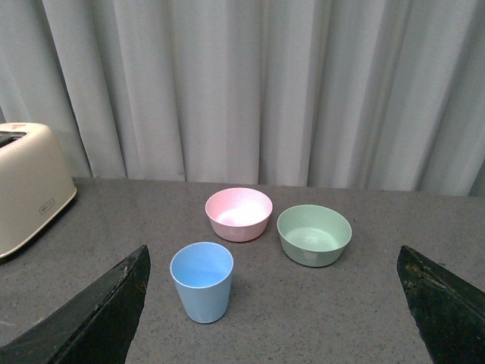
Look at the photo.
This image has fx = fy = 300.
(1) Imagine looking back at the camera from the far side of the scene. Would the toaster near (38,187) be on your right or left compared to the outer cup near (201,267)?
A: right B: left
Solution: A
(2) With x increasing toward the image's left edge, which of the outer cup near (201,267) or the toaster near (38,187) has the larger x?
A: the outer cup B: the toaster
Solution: B
